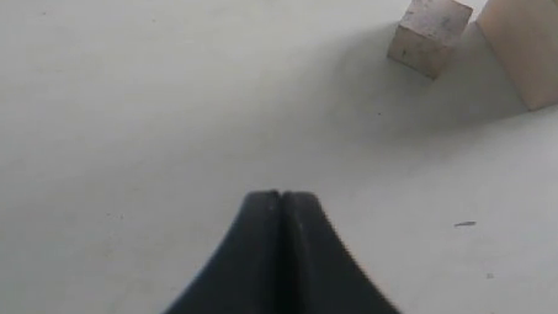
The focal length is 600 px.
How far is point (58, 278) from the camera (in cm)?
34.9
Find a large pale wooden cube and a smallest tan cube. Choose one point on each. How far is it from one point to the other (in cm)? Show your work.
Large pale wooden cube: pixel (557, 60), depth ≈ 37.9 cm
Smallest tan cube: pixel (431, 28), depth ≈ 39.9 cm
Difference in the image plane ≈ 7.5 cm
Depth difference = 39.9 - 37.9 = 2.0 cm
Total distance = √(difference in the image plane² + depth difference²) = √(7.5² + 2.0²) = 7.8 cm
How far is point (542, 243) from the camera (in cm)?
37.7
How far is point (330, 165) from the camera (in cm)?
39.2
